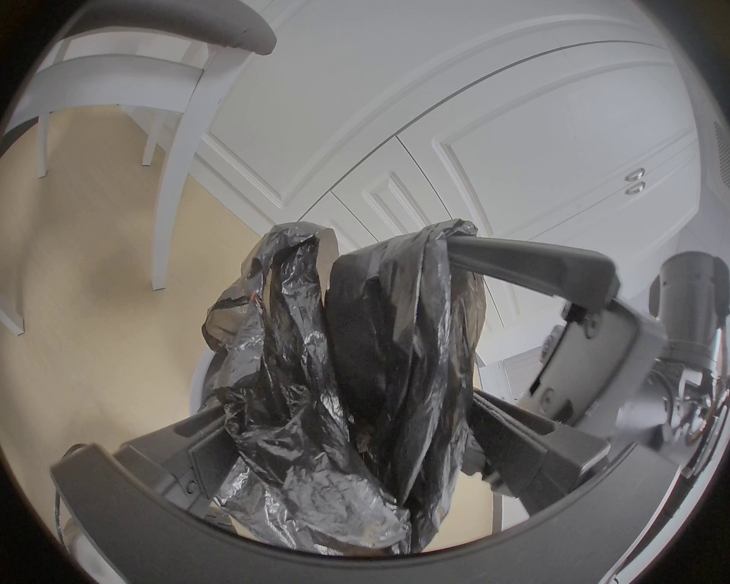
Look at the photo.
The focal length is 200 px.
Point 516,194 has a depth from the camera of 0.35 meters.
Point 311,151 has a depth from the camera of 0.35 meters.
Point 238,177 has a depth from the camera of 0.40 meters.
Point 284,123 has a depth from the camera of 0.31 meters.
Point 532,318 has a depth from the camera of 0.63 meters.
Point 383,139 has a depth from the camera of 0.33 meters.
